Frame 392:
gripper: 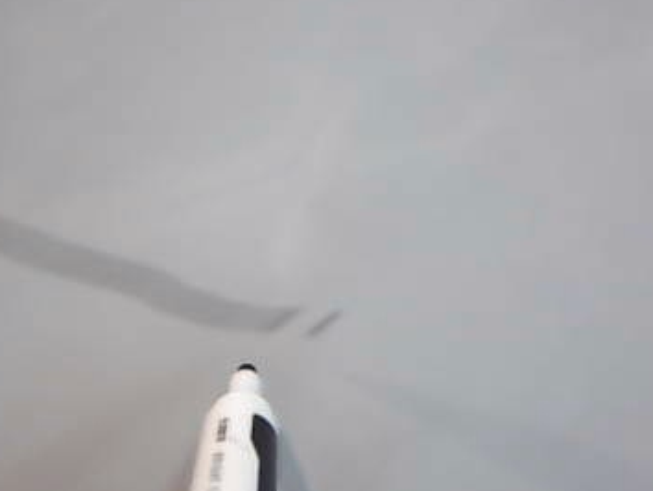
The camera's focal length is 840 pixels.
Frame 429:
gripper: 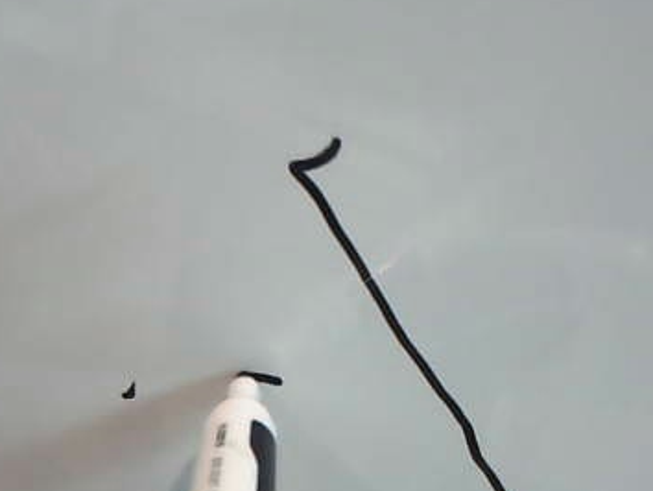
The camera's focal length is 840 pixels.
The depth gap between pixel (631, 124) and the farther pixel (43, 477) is 76mm.
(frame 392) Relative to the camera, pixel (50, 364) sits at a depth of 210mm.
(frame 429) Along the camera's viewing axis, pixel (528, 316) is 157mm out.
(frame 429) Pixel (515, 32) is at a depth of 144mm.
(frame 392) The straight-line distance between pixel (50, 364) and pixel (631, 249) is 141mm.
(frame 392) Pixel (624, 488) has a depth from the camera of 205mm.
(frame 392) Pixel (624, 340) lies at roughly 189mm from the camera.
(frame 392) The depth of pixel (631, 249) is 184mm.
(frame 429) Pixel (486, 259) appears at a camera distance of 157mm.
